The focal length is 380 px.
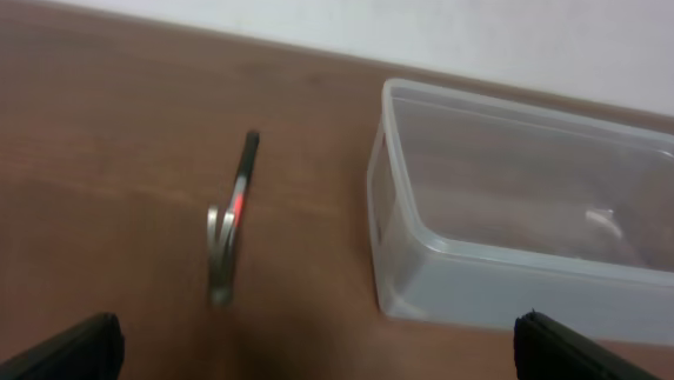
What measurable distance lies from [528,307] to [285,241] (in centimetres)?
17.8

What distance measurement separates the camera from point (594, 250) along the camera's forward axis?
376 mm

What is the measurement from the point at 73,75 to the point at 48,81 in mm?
25

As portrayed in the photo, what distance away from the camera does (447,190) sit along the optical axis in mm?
396

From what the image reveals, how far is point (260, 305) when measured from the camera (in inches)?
10.16

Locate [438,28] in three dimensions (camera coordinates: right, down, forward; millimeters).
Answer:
(150, -238, 568)

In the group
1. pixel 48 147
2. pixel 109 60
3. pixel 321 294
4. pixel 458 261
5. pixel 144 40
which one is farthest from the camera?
pixel 144 40

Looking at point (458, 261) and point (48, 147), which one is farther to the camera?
point (48, 147)

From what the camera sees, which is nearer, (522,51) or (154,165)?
(154,165)

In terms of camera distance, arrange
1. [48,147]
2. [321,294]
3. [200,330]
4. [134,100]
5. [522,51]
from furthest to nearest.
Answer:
[522,51], [134,100], [48,147], [321,294], [200,330]

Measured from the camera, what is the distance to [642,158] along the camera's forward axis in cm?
37.8

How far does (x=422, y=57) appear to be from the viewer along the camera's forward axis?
0.597 meters

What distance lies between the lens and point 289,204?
335 millimetres

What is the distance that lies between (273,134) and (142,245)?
7.02 inches

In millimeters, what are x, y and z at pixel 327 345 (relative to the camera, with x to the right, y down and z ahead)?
(-6, 102, 248)

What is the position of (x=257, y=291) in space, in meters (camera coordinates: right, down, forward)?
(-0.056, 0.071, 0.266)

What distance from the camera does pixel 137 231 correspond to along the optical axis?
0.918 ft

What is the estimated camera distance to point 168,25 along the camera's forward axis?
21.16 inches

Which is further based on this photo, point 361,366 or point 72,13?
point 72,13

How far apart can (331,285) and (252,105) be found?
0.798 ft

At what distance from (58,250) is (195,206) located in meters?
0.097

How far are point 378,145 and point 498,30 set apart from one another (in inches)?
15.02

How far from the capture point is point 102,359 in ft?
0.274
